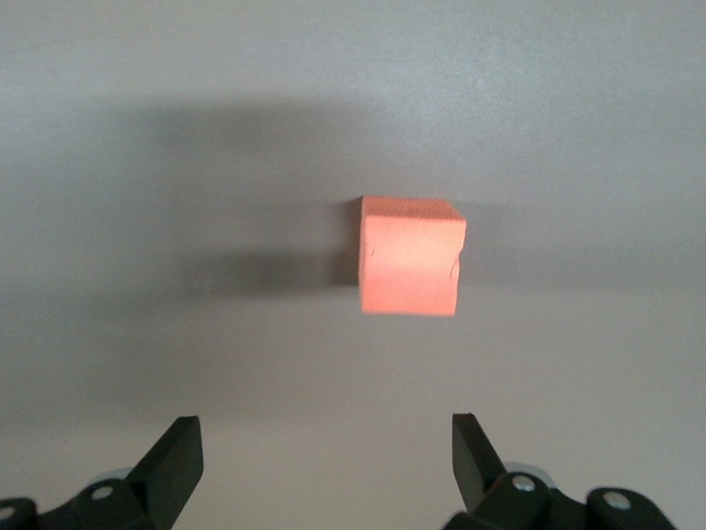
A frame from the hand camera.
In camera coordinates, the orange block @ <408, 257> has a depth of 0.252 meters.
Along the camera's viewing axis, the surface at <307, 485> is 0.398 meters out.
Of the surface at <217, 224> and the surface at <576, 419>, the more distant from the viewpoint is the surface at <576, 419>.
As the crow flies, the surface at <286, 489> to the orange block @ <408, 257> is 0.278 meters.
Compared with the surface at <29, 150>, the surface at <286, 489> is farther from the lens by 0.107 meters.
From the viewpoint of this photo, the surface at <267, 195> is 0.306 meters away.
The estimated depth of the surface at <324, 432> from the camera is 0.378 meters.
